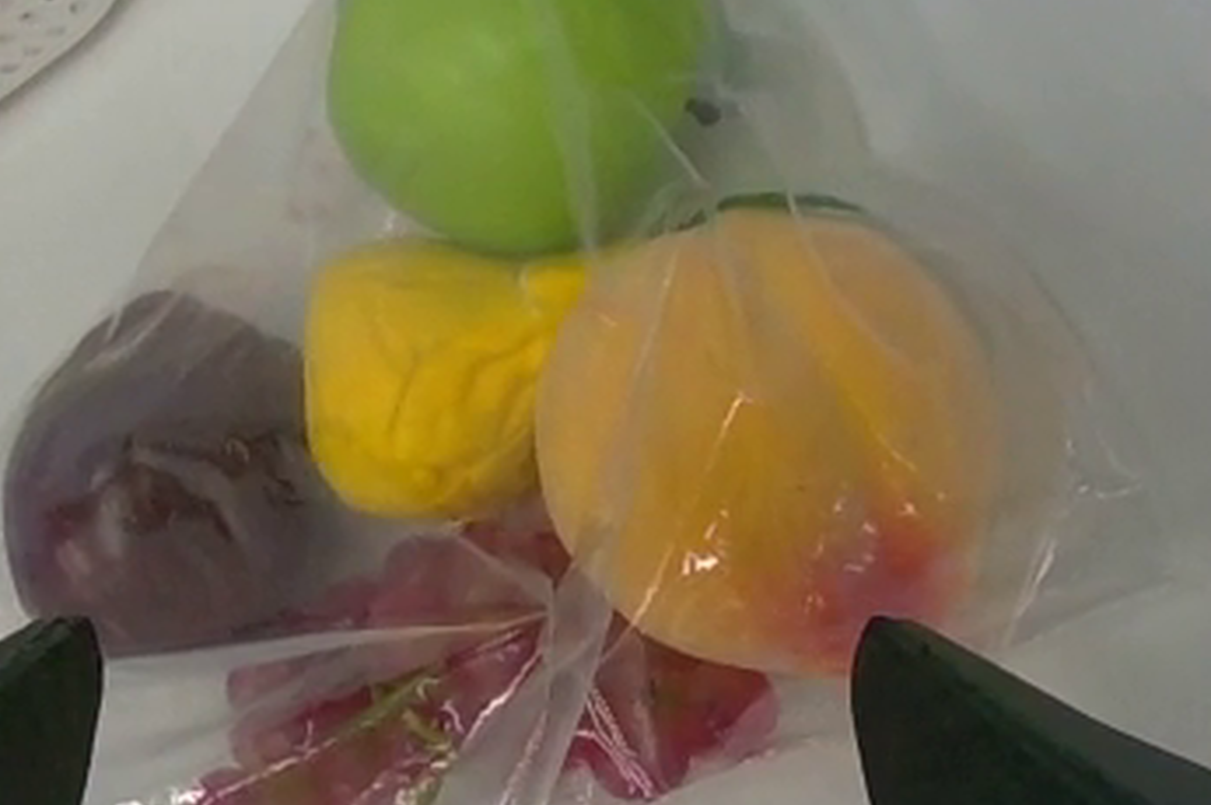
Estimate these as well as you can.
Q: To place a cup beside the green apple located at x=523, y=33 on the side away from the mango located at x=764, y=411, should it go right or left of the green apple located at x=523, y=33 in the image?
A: left
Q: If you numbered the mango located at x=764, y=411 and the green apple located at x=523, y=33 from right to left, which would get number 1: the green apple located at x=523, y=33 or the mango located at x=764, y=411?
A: the mango
